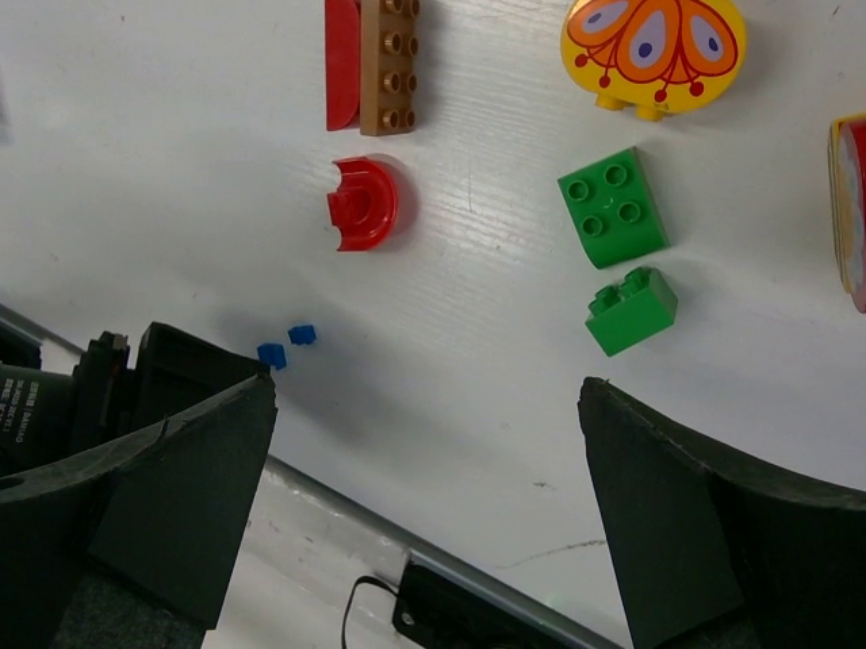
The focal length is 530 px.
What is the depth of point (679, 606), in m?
0.09
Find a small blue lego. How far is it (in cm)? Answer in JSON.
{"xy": [302, 334], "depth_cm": 34.5}
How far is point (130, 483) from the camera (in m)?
0.08
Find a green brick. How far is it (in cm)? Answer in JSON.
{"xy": [609, 196], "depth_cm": 22.1}
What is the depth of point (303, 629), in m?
0.50
